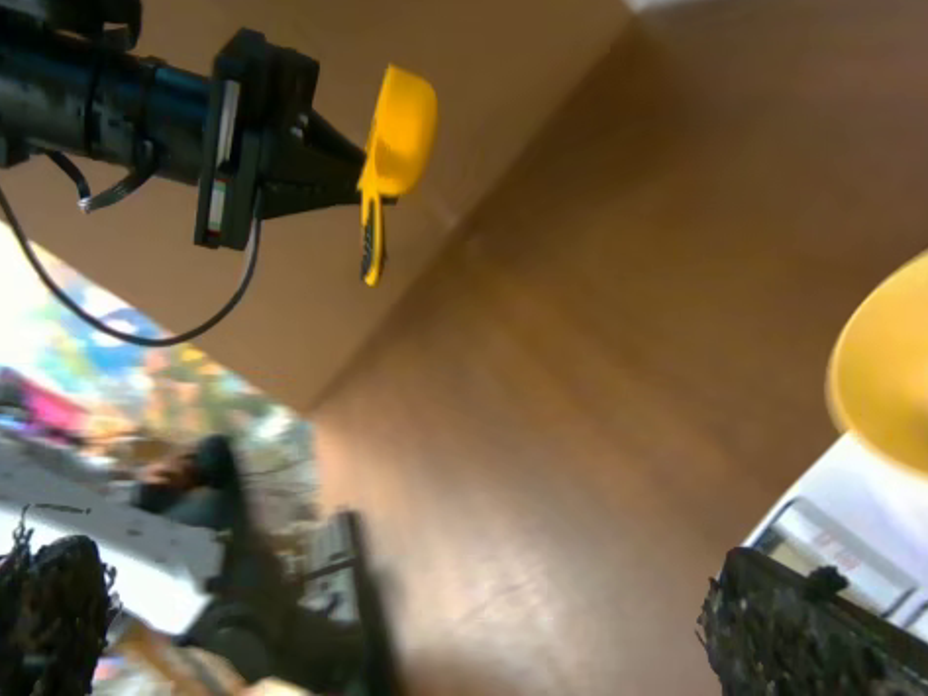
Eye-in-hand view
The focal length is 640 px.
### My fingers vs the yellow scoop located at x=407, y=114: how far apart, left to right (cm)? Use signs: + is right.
-0.7

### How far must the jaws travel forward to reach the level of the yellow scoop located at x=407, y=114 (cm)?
26.7

